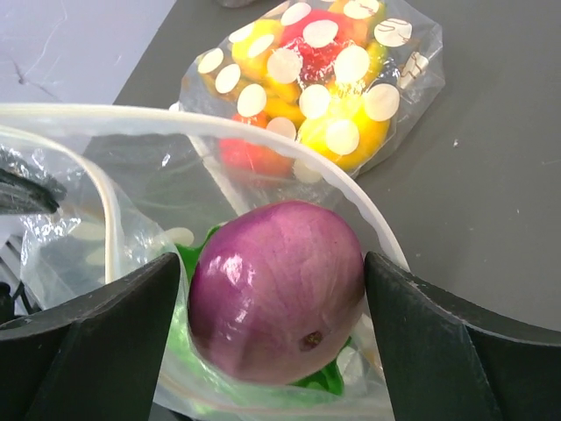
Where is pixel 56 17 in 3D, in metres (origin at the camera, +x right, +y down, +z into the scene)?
(-0.394, -0.343, 0.597)

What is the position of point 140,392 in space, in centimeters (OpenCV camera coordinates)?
(-4.3, 5.5, 10.5)

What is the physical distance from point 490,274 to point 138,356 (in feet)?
0.815

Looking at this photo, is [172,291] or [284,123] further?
[284,123]

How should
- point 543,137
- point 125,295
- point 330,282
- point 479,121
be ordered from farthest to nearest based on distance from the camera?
1. point 479,121
2. point 543,137
3. point 330,282
4. point 125,295

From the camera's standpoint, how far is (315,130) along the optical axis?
29.8 cm

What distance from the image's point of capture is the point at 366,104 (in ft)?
0.916

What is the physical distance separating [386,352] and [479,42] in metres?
0.333

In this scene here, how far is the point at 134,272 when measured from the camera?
0.115 m

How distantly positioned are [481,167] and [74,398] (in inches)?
12.14

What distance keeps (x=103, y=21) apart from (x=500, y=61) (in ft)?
2.232

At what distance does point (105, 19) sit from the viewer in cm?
65.4

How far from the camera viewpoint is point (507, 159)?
27.6cm

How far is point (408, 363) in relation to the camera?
0.329ft

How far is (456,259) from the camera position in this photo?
26.7cm

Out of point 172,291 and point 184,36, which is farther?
point 184,36

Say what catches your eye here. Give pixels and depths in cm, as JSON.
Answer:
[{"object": "purple onion", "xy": [276, 290], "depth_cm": 11.9}]

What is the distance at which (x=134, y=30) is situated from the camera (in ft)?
2.291
